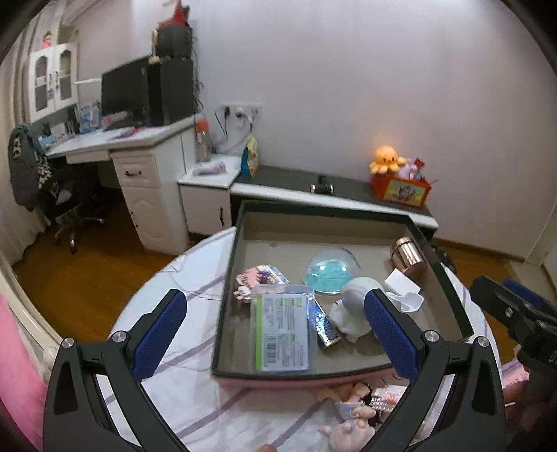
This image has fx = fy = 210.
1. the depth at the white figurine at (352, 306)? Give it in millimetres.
186 millimetres.
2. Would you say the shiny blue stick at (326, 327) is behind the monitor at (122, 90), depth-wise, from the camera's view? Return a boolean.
False
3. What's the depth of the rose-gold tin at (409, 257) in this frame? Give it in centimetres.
25.9 centimetres.
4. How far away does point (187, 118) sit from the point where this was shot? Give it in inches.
Close to 40.8 inches.
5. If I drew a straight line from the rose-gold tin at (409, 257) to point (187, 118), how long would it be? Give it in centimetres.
It's about 123.7 centimetres.
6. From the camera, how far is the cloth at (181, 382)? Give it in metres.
It's roughly 0.156 metres from the lens.
